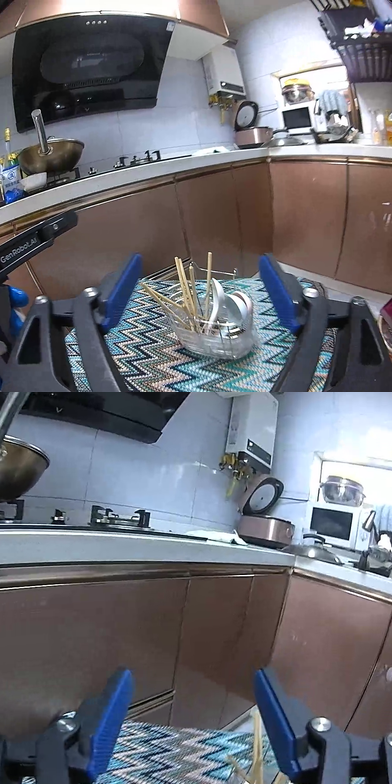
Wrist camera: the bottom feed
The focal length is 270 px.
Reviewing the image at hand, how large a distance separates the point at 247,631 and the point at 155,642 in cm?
41.1

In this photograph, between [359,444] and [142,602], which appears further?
[359,444]

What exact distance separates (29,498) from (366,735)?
1.56 metres

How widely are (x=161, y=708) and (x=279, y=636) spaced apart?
63.9 centimetres

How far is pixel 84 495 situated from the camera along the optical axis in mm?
909

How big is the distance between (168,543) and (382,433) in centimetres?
157.7

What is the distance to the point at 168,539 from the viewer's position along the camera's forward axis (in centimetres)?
53.4

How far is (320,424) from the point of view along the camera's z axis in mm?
1382

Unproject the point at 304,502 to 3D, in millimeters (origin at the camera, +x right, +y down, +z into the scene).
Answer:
(671, -534, 1513)

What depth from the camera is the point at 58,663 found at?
41.1cm

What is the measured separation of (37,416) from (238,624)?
0.99m

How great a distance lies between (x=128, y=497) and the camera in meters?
1.06

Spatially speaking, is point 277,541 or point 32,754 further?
point 277,541

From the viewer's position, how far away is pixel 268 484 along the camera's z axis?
1.46 m

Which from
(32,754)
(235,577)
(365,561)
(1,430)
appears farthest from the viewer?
(365,561)

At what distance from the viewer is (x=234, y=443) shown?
1.33 m

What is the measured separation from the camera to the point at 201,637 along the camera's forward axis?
705 millimetres

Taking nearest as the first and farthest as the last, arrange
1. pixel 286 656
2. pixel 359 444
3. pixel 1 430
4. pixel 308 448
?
pixel 1 430
pixel 286 656
pixel 359 444
pixel 308 448

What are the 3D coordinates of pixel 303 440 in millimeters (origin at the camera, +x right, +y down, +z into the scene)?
(699, -970, 1470)

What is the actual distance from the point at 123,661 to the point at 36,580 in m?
0.25

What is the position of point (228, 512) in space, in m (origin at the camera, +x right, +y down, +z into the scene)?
(0.195, -0.449, 1.551)

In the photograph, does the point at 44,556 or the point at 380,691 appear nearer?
the point at 44,556

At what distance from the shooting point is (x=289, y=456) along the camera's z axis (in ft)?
5.05
